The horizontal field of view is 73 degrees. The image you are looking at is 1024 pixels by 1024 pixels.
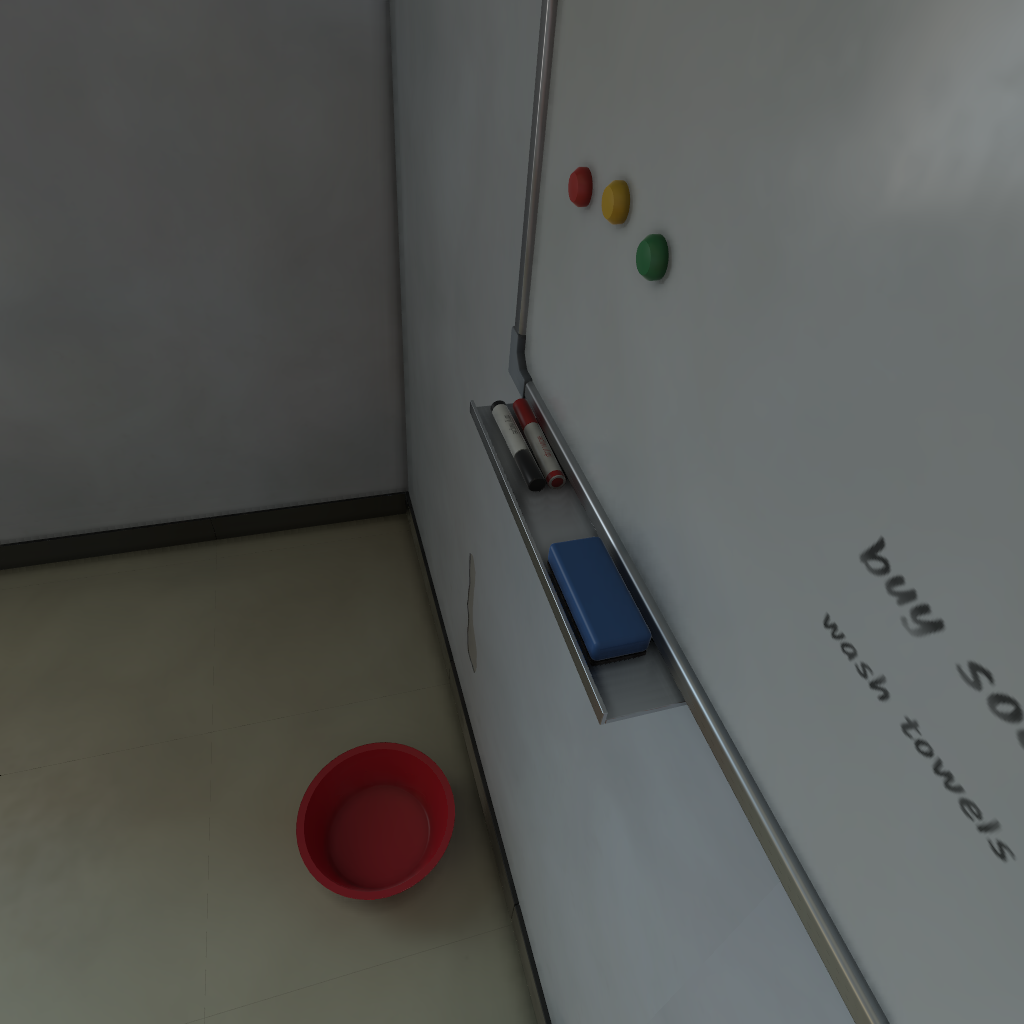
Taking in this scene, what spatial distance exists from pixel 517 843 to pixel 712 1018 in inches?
30.25

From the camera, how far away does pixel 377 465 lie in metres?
2.155

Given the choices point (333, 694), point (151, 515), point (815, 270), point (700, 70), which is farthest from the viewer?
point (151, 515)

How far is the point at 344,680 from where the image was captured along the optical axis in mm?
1827

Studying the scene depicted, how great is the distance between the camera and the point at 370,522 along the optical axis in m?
2.270

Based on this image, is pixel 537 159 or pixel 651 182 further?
pixel 537 159

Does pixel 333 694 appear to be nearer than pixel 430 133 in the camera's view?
No

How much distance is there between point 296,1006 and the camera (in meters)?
1.303

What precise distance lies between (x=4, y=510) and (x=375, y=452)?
1024 millimetres

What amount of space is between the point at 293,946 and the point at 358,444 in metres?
1.289

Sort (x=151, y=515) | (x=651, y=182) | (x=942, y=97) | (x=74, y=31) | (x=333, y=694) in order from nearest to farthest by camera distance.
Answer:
(x=942, y=97) → (x=651, y=182) → (x=74, y=31) → (x=333, y=694) → (x=151, y=515)

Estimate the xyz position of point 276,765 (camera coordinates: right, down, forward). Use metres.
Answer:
(-0.566, 0.609, 1.644)

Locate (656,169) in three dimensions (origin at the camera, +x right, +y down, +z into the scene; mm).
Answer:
(96, -227, 453)

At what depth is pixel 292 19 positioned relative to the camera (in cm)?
135.0

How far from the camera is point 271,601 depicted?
200.1 cm

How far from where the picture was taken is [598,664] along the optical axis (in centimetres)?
52.6

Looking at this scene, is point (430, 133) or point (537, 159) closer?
point (537, 159)

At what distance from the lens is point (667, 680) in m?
0.521

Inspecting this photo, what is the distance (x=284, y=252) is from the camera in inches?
64.67

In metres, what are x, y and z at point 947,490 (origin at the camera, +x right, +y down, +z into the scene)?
(0.175, -0.009, 0.274)

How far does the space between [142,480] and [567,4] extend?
1.813 metres

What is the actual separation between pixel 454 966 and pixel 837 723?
4.334 ft

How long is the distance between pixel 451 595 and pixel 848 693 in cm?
137.5
